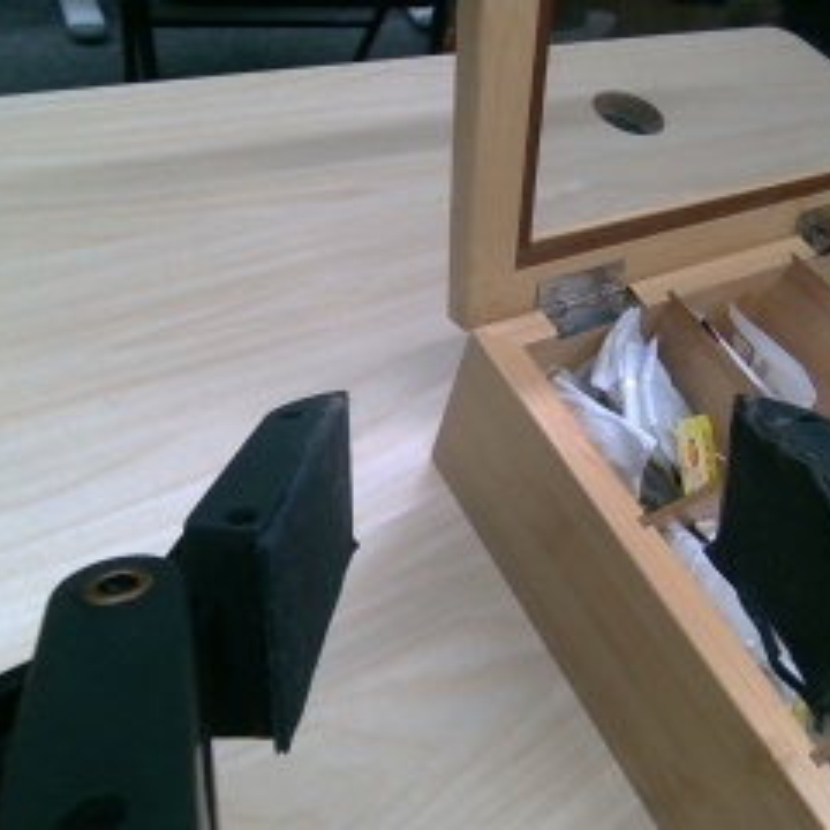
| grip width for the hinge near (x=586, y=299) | 19 mm |
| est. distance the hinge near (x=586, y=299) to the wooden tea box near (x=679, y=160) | 62 mm |
